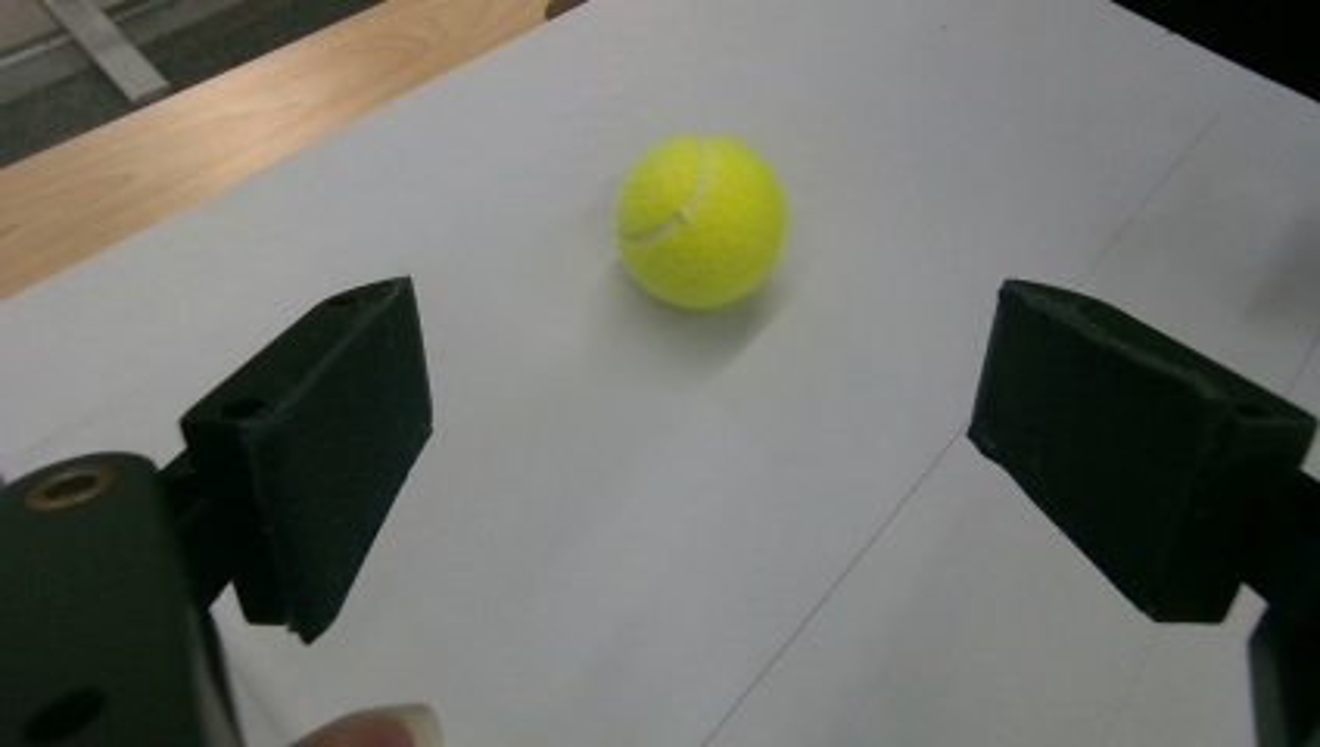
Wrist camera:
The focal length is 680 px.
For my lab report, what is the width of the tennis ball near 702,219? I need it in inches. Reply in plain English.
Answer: Measured across, the tennis ball near 702,219 comes to 2.4 inches.
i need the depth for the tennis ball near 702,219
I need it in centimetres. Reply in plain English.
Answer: The depth of the tennis ball near 702,219 is 23.4 centimetres.
